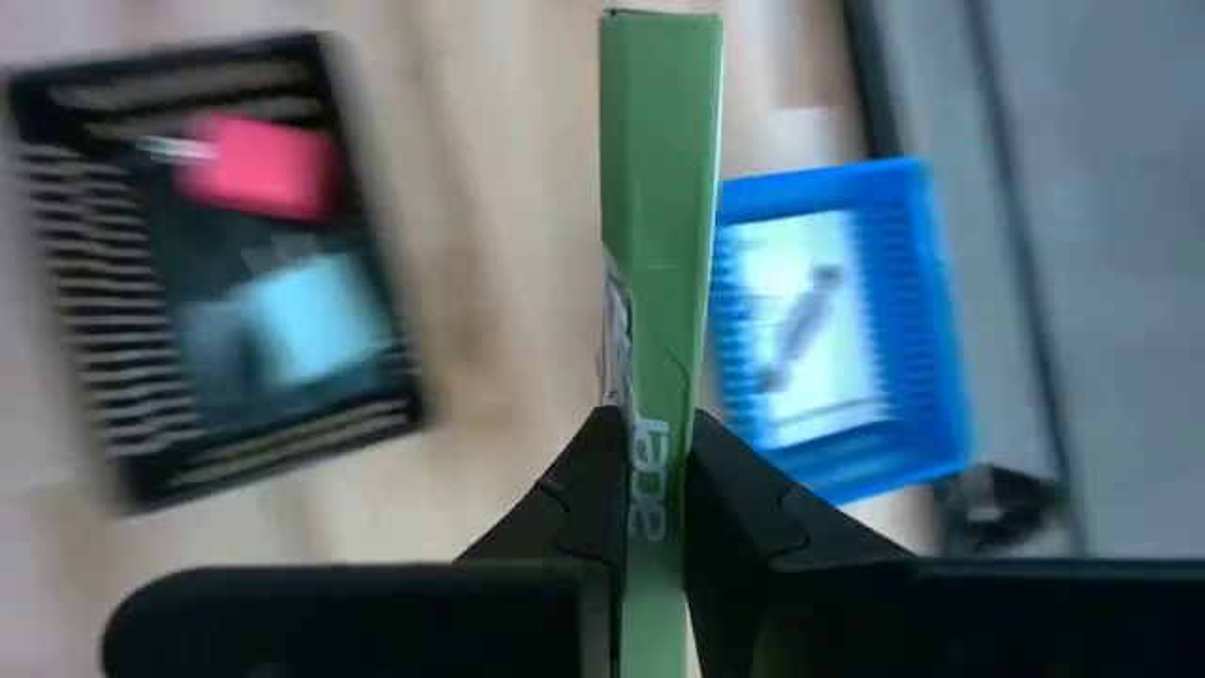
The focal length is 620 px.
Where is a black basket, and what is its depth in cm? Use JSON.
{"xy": [194, 430], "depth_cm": 26.0}
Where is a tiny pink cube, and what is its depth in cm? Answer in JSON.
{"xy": [266, 170], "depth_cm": 24.3}
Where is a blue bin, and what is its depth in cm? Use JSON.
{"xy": [900, 445], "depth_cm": 31.8}
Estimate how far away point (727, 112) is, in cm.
33.6
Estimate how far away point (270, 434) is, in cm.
26.7
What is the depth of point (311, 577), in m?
0.035
